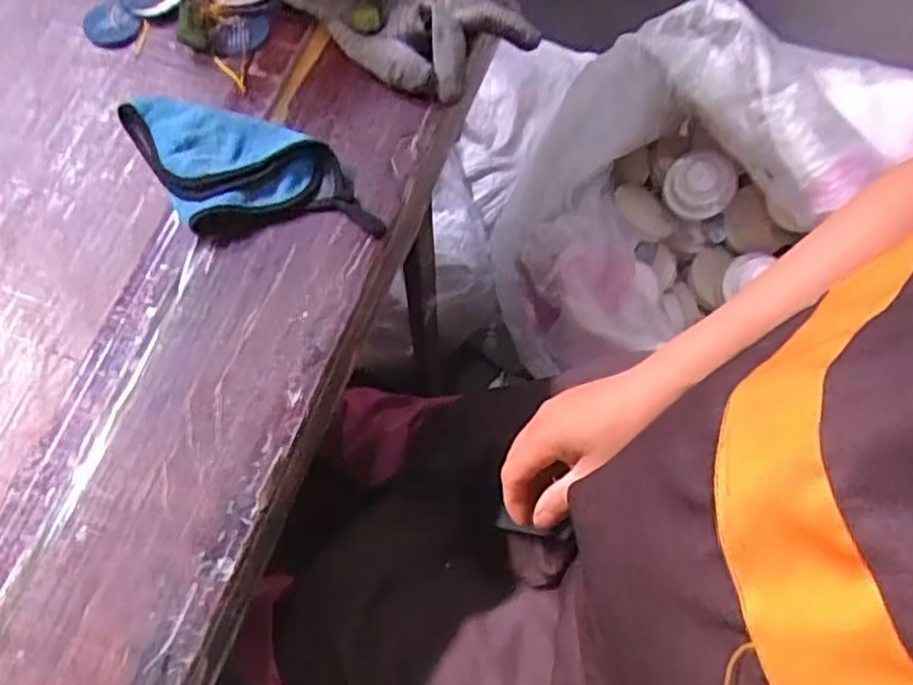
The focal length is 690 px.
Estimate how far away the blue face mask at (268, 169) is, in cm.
52.1
